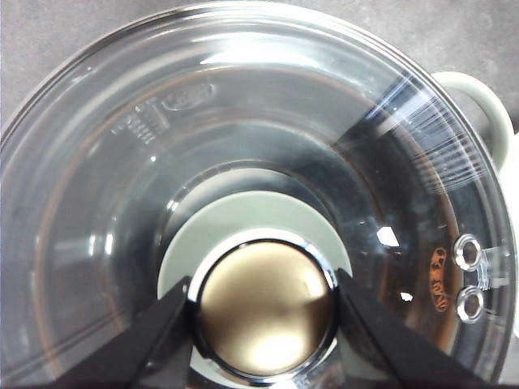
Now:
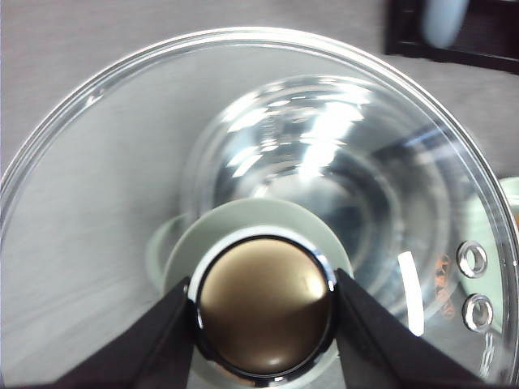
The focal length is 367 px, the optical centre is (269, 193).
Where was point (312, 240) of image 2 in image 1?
moved
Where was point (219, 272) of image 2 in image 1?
moved
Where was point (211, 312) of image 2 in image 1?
moved
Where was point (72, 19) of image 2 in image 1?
out of view
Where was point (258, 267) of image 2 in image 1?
moved
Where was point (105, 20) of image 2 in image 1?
out of view
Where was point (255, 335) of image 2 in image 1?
moved
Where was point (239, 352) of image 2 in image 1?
moved
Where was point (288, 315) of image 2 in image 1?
moved
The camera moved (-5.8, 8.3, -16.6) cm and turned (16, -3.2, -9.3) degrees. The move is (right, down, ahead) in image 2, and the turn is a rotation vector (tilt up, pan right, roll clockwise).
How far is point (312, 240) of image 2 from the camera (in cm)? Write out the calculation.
In image 1: it moved, so can't triangulate
Estimated depth ≈ 12.1 cm
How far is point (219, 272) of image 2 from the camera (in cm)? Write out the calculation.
In image 1: it moved, so can't triangulate
Estimated depth ≈ 10.5 cm
